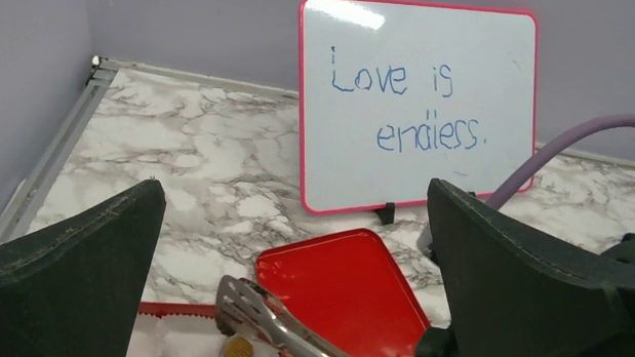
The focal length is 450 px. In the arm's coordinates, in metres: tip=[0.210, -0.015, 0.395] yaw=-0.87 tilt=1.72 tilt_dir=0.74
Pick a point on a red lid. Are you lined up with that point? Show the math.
Red lid: at (331, 275)
Spot straight below the gripper: below the image
Error right in the image ≈ 0.129 m
Error up in the image ≈ 0.208 m
Image right, in the arm's axes = (cos(yaw), sin(yaw)) = (cos(-0.87), sin(-0.87)) = (0.645, -0.764)
Image up, in the arm's axes = (-sin(yaw), cos(yaw)) = (0.764, 0.645)
Move = error right * image right + error up * image up = 0.129 * (0.645, -0.764) + 0.208 * (0.764, 0.645) = (0.242, 0.036) m
Target = tip + move = (0.210, -0.015) + (0.242, 0.036) = (0.452, 0.021) m
Length of the move = sqrt(0.242^2 + 0.036^2) = 0.245 m
Lined up (within 0.02 m)? 0.245 >= 0.02, so no
